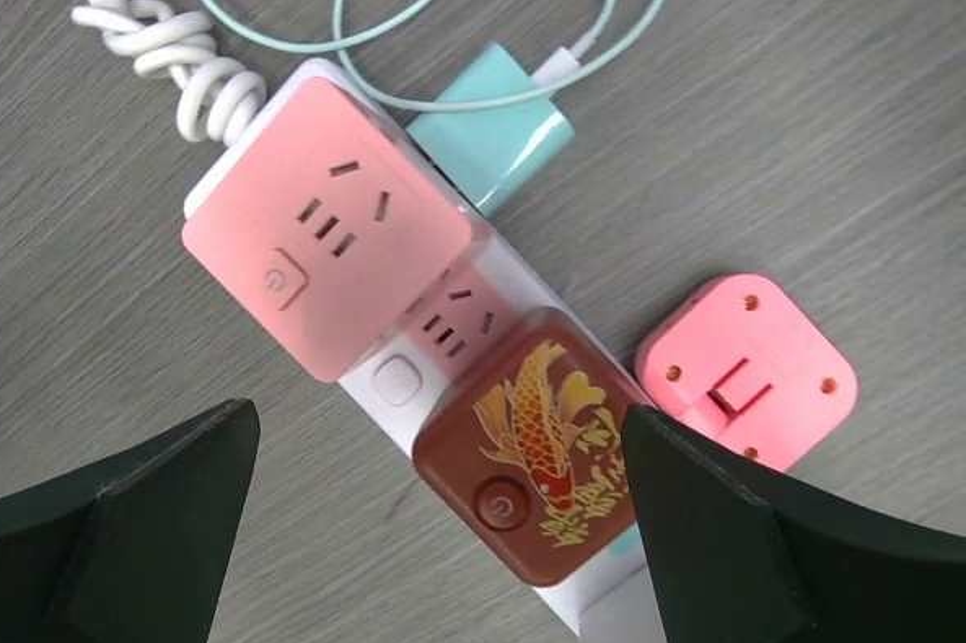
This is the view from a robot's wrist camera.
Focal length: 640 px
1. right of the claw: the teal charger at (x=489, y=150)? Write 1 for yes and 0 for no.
1
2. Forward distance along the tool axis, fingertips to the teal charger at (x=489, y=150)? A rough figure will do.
0.10 m
